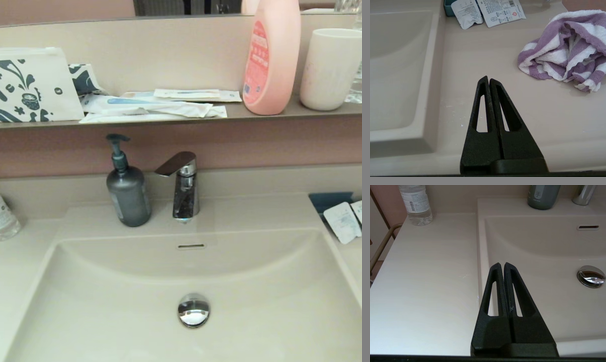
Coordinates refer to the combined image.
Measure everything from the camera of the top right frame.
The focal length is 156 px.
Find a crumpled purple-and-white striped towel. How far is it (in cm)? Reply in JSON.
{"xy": [576, 51], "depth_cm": 27.8}
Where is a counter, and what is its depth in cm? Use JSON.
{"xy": [478, 61], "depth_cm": 33.5}
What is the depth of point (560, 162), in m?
0.218
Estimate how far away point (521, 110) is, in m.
0.267
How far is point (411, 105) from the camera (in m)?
0.299
